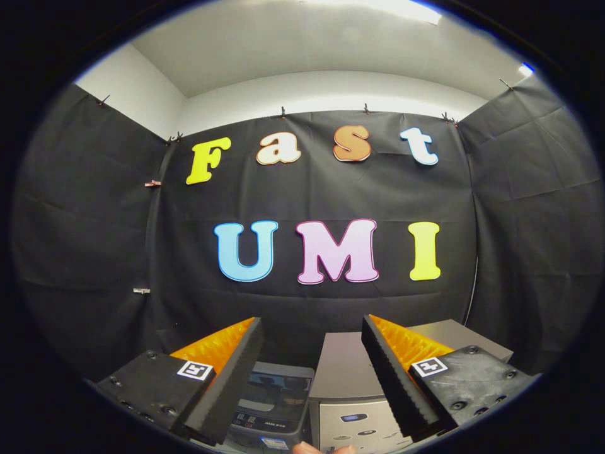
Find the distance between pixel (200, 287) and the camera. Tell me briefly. 905 mm from the camera.
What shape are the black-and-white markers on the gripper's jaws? The markers are square.
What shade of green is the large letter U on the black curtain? It's blue, not green.
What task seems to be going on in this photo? No clear task is under way; the open gripper is just facing a curtain with letters on it.
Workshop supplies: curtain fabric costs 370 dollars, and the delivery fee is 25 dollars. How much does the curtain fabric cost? 370 dollars
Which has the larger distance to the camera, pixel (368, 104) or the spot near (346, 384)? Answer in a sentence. Pixel (368, 104) is further.
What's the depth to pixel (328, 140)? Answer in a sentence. It's roughly 1004 mm from the lens.
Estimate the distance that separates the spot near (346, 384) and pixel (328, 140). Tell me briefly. 1134 mm or so.
